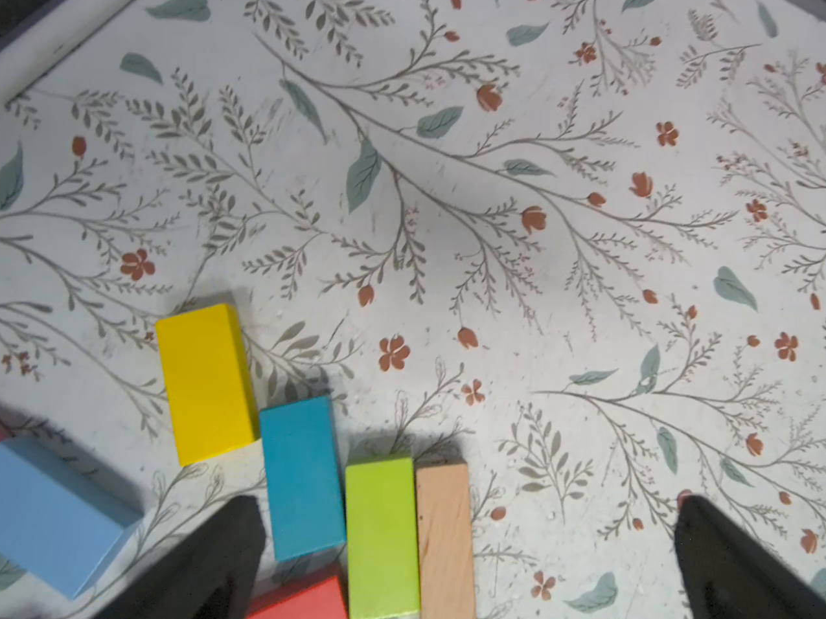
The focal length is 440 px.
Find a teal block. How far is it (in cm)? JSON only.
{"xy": [303, 477], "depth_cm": 19.2}
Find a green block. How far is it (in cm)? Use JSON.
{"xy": [381, 537], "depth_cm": 19.4}
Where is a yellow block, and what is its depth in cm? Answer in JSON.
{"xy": [204, 384], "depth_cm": 19.2}
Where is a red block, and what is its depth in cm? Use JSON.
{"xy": [297, 618], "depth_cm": 18.2}
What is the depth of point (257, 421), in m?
0.20
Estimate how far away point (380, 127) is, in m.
0.24
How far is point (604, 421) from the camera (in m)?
0.23
